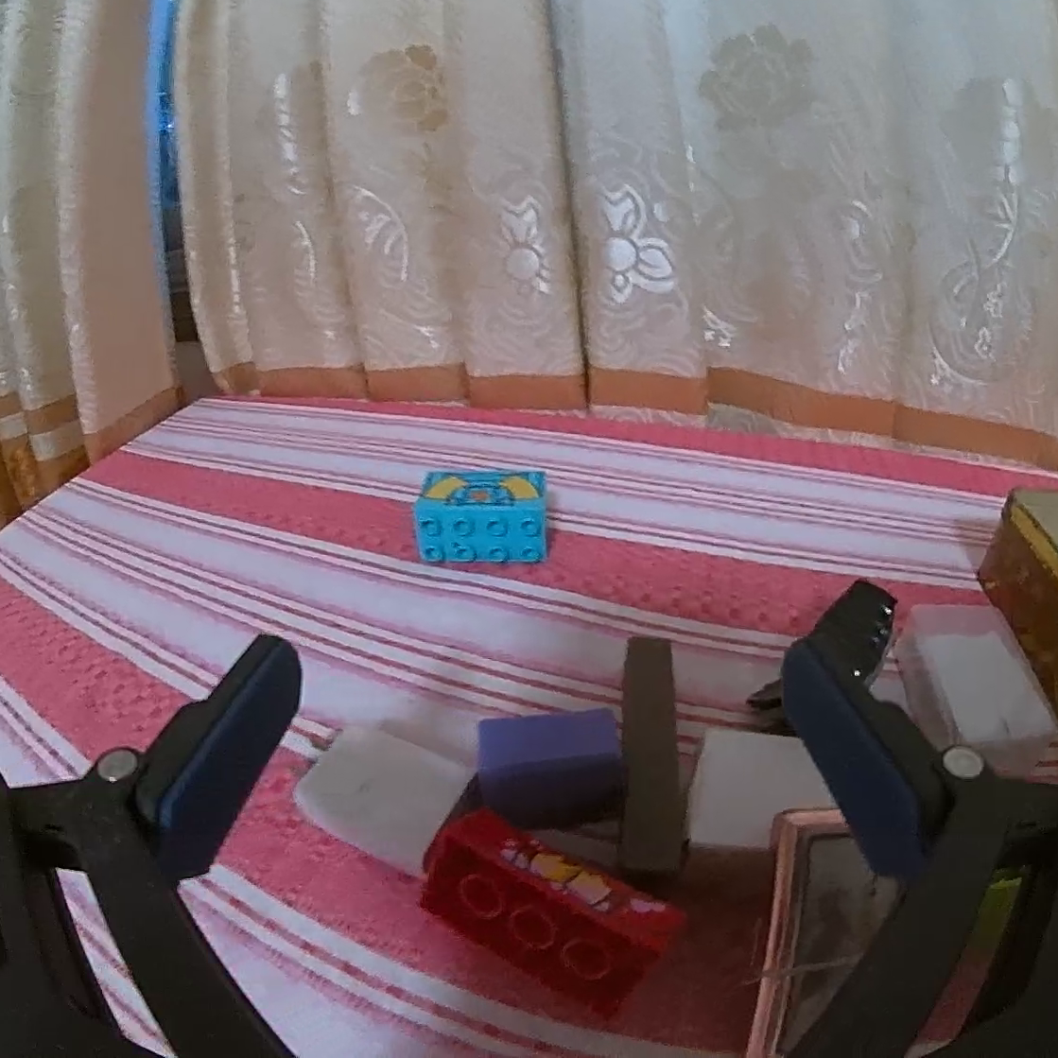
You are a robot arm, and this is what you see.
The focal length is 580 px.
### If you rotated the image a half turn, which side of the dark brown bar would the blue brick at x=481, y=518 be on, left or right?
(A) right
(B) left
(A) right

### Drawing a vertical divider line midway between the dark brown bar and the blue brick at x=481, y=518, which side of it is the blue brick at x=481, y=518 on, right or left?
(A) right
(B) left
(B) left

